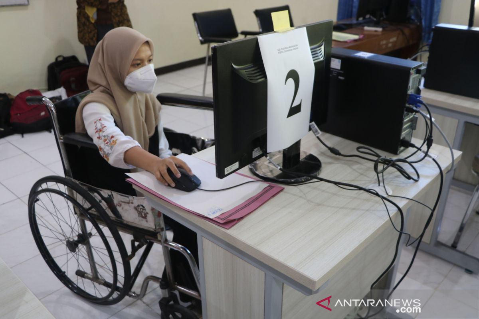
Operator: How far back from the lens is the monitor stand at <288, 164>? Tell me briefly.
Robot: Maybe 164 cm.
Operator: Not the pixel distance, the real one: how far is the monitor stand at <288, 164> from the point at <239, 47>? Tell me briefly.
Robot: 39 cm
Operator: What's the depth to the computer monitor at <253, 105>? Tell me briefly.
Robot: Estimated at 144 cm.
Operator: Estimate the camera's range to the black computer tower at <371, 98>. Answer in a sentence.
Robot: It's about 170 cm away.
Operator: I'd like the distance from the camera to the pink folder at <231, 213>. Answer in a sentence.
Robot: I'd estimate 146 cm.
